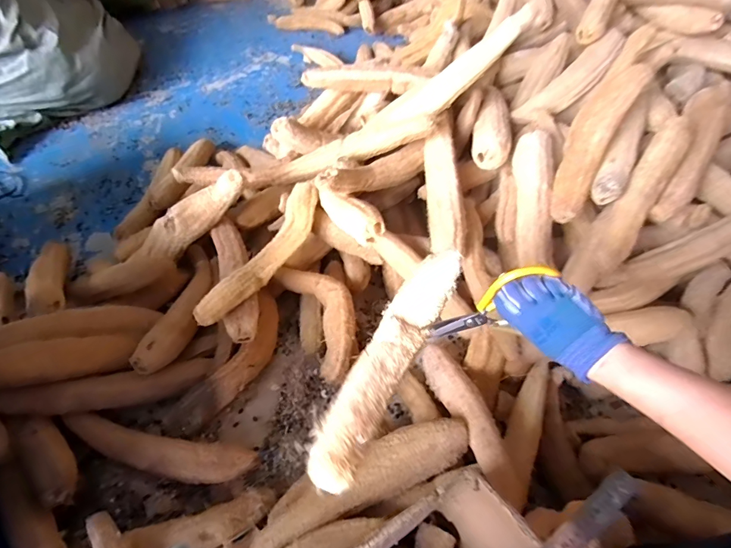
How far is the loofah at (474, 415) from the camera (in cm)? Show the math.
Edges: (427, 345), (525, 503)
Physical size ≈ 33.9 cm
Apparent size = √((525 - 427)² + (503 - 345)²) = 186 px
Focal length ≈ 420 px
Distance = focal length · physical size / apparent size = 420 · 33.9 / 186 = 76.5 cm
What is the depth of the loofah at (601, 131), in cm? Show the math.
Edges: (641, 62), (554, 220)
Physical size ≈ 38.1 cm
Apparent size = √((641 - 554)² + (220 - 62)²) = 180 px
Distance = focal length · physical size / apparent size = 420 · 38.1 / 180 = 88.9 cm
